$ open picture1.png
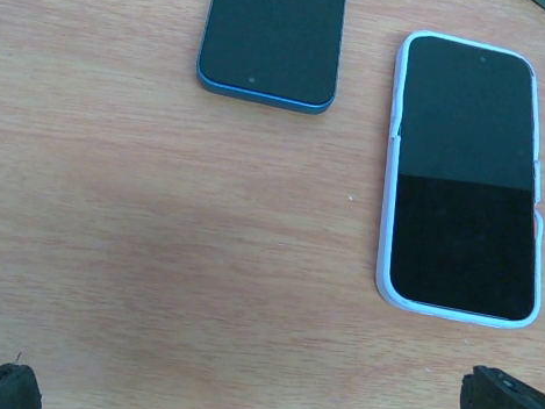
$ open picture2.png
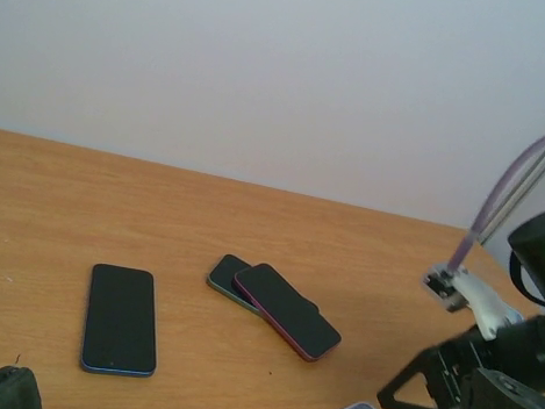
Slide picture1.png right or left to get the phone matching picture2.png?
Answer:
left
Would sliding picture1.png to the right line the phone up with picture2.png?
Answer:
no
